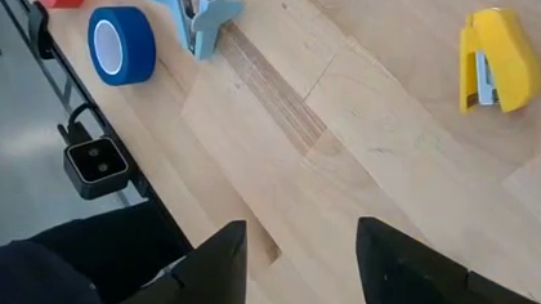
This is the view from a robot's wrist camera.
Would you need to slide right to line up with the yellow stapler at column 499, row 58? Yep
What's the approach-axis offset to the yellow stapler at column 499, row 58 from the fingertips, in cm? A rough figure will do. 6 centimeters
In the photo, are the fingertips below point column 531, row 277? Nope
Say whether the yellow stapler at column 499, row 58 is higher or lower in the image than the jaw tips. Higher
